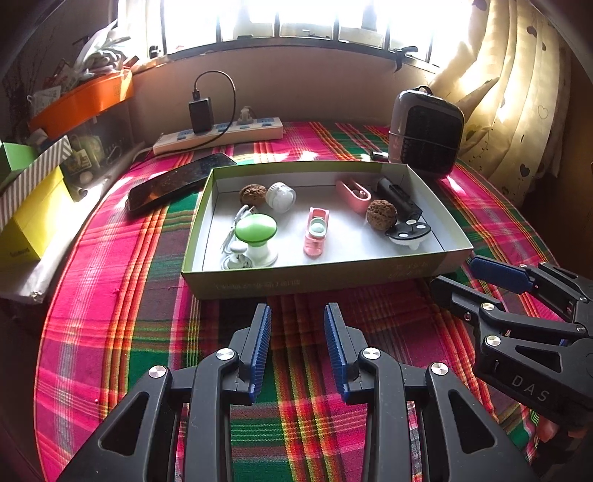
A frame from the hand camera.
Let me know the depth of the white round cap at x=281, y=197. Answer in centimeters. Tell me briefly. 21.7 centimetres from the camera.
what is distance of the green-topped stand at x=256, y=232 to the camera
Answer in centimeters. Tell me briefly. 17.0 centimetres or so.
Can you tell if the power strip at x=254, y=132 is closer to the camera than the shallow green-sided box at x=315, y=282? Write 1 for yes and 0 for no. 0
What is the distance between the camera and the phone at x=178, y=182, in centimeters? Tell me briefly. Roughly 26.4 centimetres from the viewpoint.
